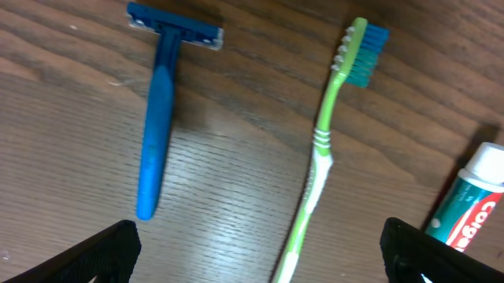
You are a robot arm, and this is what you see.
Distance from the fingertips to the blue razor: four inches.
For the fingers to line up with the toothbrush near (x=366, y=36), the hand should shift two inches right.
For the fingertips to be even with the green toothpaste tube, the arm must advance two inches.
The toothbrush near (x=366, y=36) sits five inches from the camera.
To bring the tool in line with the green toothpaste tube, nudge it right.
